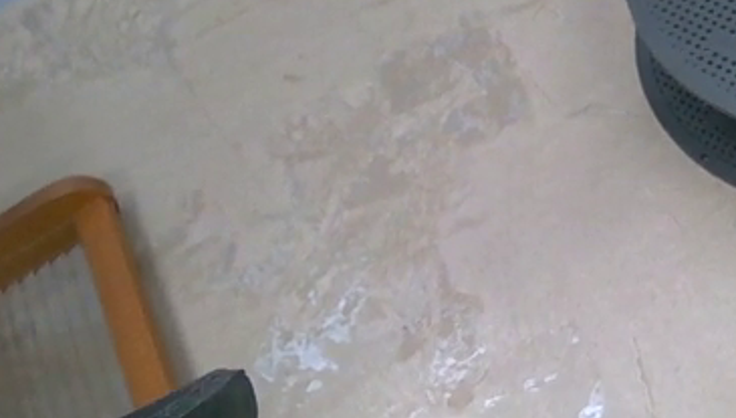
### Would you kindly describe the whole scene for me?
A worn beige surface with pale, flaky patches fills most of the view. An orange-framed object with a ridged, translucent-looking panel is at the left, and a dark grey, rounded object full of small holes is at the upper right. A dark tip, probably part of the gripper, pokes in at the bottom edge.

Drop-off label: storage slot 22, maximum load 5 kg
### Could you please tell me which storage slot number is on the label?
Slot 22

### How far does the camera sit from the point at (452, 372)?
Approximately 16.2 in.

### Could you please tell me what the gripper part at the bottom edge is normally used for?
It is normally used for grasping and holding objects.

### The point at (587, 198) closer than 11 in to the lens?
Nope.

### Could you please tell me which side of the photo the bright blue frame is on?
The frame is orange, and it's on the left.

